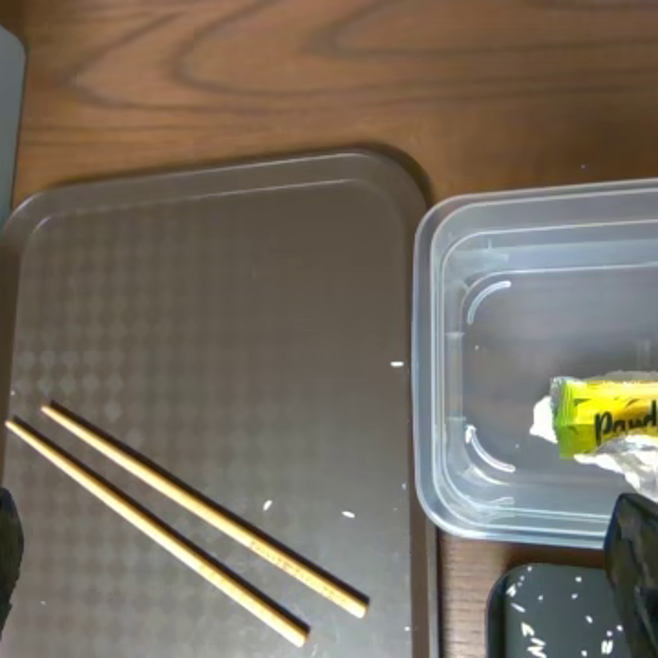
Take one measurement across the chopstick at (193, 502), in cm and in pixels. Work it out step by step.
Real size ≈ 24.3 cm
Edges: (42, 406), (364, 612)
Size in pixels = √((364 - 42)² + (612 - 406)²) = 382 px
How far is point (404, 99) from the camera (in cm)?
36.0
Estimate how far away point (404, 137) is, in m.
0.356
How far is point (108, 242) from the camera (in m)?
0.404
